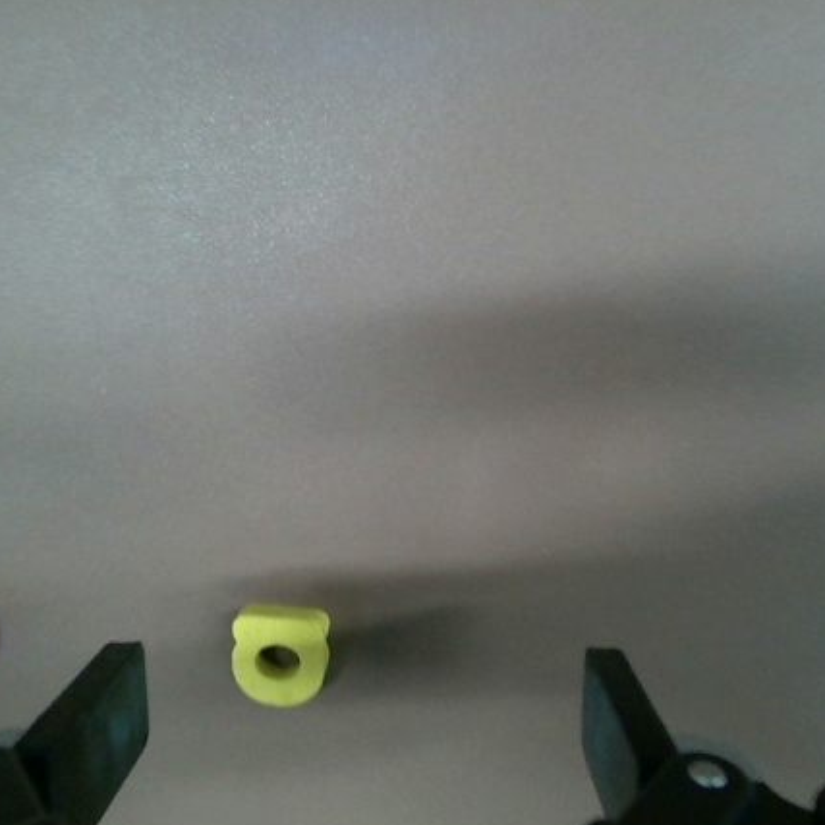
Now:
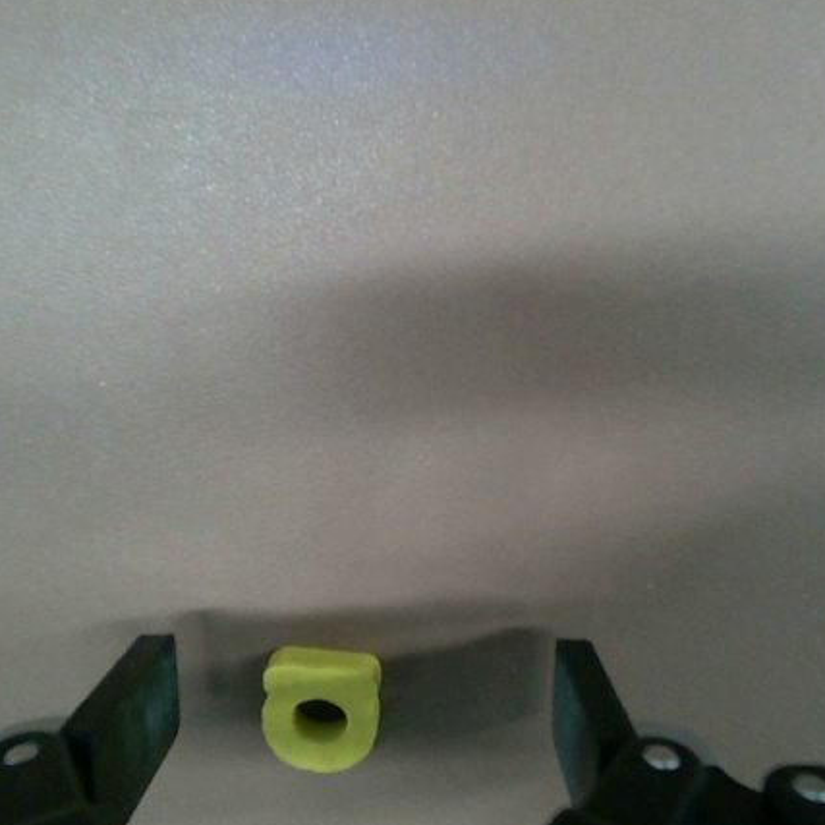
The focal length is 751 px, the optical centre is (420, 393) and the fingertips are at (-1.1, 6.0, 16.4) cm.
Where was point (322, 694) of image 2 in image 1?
[280, 641]
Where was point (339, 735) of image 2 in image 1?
[294, 674]
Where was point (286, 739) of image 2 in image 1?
[251, 677]
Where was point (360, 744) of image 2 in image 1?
[311, 682]
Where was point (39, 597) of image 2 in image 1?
[54, 565]
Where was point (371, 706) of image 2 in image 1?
[321, 650]
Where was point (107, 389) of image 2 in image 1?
[107, 394]
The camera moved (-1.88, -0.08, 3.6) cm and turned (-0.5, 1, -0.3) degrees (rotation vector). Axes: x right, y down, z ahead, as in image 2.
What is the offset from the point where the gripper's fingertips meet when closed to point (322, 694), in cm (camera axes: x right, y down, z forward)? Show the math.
Match in image 1: (280, 641)
Lens distortion: small
With the camera's turn undone = (280, 641) rotated by (0.5, -1, 0.3) degrees = (266, 634)
Shift in y = 634 − 694 = -60 px
Pixels from centre = 634 − 393 = 241 px
Depth = (focal length × move down − pixels from centre × move ahead) ÷ shift = (751 × (-0.08) − 241 × 3.6) ÷ (-60) = (-60.08 − 867.6) ÷ (-60) = -927.68 ÷ (-60) = 15.5 cm
Right of the camera = (x − centre x) × depth ÷ focal length = (322 − 420) × 15.5 ÷ 751 = -2.0 cm
Down from the camera = (y − centre y) × depth ÷ focal length = (694 − 393) × 15.5 ÷ 751 = 6.2 cm
Offset = (right, down, depth) − fingertips = (-2.0, 6.2, 15.5) − (-1.1, 6.0, 16.4) = (-0.9, 0.2, -0.9) cm
Would closing now pinch that exact spot? yes
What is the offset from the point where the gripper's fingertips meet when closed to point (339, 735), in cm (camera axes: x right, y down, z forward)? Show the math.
Match in image 1: (294, 674)
Lens distortion: small
With the camera's turn undone = (294, 674) rotated by (0.5, -1, 0.3) degrees = (279, 667)
Shift in y = 667 − 735 = -68 px
Pixels from centre = 667 − 393 = 274 px
Depth = (focal length × move down − pixels from centre × move ahead) ÷ shift = (751 × (-0.08) − 274 × 3.6) ÷ (-68) = (-60.08 − 986.4) ÷ (-68) = -1046.48 ÷ (-68) = 15.4 cm
Right of the camera = (x − centre x) × depth ÷ focal length = (339 − 420) × 15.4 ÷ 751 = -1.7 cm
Down from the camera = (y − centre y) × depth ÷ focal length = (735 − 393) × 15.4 ÷ 751 = 7.0 cm
Offset = (right, down, depth) − fingertips = (-1.7, 7.0, 15.4) − (-1.1, 6.0, 16.4) = (-0.6, 1.0, -1.0) cm
Would closing now pinch that exact spot? yes
